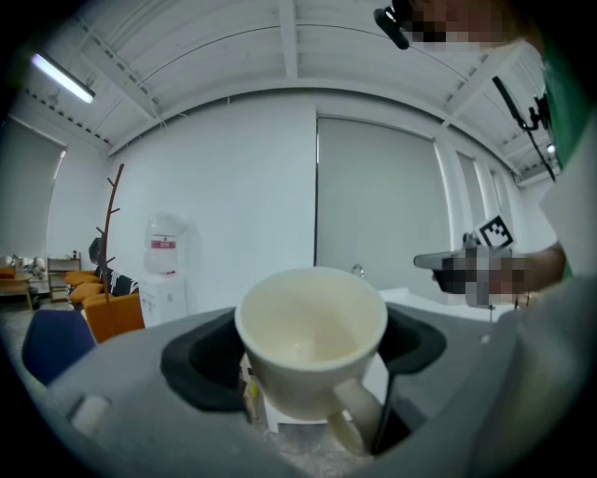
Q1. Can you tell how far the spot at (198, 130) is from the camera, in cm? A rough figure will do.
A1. 107 cm

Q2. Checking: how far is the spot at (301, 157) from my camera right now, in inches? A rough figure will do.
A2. 40 in

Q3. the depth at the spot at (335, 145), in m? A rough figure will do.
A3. 1.20 m

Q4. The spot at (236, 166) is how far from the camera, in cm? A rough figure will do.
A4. 102 cm

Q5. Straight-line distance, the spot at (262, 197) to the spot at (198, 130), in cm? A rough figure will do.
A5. 117 cm

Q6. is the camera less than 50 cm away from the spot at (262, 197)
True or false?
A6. False

